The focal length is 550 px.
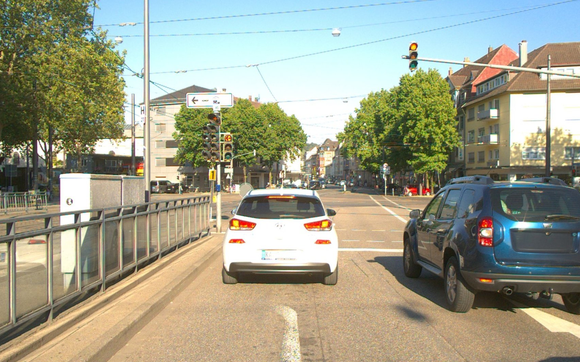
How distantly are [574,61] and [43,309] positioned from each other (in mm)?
66065

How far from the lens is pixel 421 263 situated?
9.09 meters

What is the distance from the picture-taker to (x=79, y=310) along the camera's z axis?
5.82 metres

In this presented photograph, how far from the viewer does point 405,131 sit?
6892cm

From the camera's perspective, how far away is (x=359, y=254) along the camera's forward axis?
1260 centimetres

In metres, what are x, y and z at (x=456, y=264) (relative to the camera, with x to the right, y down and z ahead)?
(2.11, 1.02, 6.95)

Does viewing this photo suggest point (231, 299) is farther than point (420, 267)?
No

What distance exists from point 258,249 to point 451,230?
2962mm

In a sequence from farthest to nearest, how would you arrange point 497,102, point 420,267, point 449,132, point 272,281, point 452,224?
point 449,132
point 497,102
point 420,267
point 272,281
point 452,224

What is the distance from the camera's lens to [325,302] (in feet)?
24.2

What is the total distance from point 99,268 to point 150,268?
79.2 inches

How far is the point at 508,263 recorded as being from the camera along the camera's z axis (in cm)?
623

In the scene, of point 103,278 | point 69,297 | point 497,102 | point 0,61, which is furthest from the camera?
point 497,102

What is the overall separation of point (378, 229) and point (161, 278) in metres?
12.8

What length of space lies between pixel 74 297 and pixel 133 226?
2.35 metres

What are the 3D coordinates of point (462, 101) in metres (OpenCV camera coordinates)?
(24.19, -10.72, 76.82)

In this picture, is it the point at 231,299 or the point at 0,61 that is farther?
the point at 0,61

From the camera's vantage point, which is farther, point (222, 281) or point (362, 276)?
point (362, 276)

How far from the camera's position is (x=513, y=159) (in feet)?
195

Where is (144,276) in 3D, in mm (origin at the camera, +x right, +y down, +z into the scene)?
(-2088, 1303, 7944)

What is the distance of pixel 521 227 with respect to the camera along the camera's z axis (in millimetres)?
6233

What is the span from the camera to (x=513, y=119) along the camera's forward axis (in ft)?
195

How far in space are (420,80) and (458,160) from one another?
1183 centimetres
